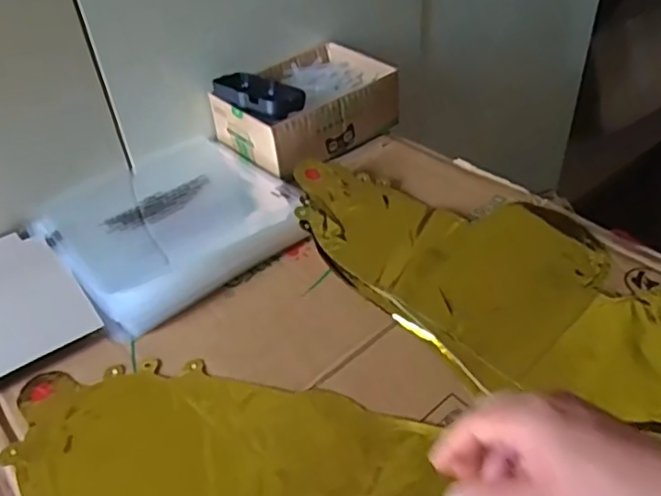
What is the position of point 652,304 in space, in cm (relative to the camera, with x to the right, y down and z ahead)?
(26.8, 4.7, 52.3)

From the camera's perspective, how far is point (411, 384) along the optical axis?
47.5 cm

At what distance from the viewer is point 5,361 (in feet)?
1.69

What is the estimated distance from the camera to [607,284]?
1.789 ft

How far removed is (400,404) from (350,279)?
132 mm

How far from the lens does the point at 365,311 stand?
1.730 feet

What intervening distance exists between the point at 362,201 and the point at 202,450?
0.29 m

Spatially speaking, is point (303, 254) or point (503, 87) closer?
point (303, 254)

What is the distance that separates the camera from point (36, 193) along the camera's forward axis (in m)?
0.67

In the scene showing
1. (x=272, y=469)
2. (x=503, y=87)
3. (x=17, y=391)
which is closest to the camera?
(x=272, y=469)

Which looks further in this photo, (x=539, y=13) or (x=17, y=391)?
(x=539, y=13)

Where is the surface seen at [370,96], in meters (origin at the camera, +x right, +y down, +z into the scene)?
(0.046, -0.173, 0.710)

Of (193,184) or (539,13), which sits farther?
(539,13)

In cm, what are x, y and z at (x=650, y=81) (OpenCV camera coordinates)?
(82.0, -42.7, 161.4)

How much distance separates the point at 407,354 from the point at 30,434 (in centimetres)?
29.3

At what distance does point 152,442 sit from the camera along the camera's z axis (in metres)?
0.44

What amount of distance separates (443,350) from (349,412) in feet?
0.30

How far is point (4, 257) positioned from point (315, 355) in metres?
0.33

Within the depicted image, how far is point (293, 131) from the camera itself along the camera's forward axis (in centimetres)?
65.9

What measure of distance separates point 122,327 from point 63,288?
8.7cm

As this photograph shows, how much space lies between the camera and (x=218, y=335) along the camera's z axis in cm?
52.5

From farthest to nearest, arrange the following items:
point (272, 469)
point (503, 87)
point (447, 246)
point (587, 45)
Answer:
point (503, 87), point (587, 45), point (447, 246), point (272, 469)

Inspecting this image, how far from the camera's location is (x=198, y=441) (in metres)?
0.44
